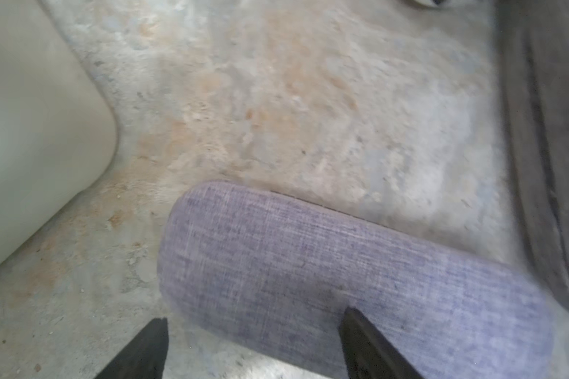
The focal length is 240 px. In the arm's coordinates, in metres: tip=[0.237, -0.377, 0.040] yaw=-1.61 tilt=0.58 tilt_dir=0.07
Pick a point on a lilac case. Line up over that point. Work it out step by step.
Lilac case: pixel (350, 261)
Where the gripper would land: (256, 321)
Gap right in the picture: about 0.038 m
Gap up in the picture: about 0.023 m
Picture right, in the arm's axes = (cos(yaw), sin(yaw)) = (cos(-1.61), sin(-1.61)) = (-0.039, -0.999)
Picture up, in the arm's axes = (-sin(yaw), cos(yaw)) = (0.999, -0.039)
Move = gap right * picture right + gap up * picture up = 0.038 * (-0.039, -0.999) + 0.023 * (0.999, -0.039) = (0.021, -0.039) m
Goal = tip + move = (0.237, -0.377) + (0.021, -0.039) = (0.258, -0.416) m
Length of the move = sqrt(0.021^2 + (-0.039)^2) = 0.044 m
Already lined up (within 0.02 m)? 0.044 >= 0.02, so no
